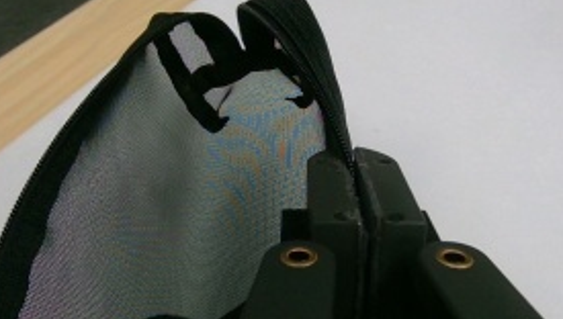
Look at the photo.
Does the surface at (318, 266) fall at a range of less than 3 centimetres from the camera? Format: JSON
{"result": false}
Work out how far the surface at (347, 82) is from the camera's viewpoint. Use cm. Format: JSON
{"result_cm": 29.4}
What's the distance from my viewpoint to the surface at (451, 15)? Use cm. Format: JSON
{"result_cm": 33.6}
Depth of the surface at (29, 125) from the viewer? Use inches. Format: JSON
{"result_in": 11.8}
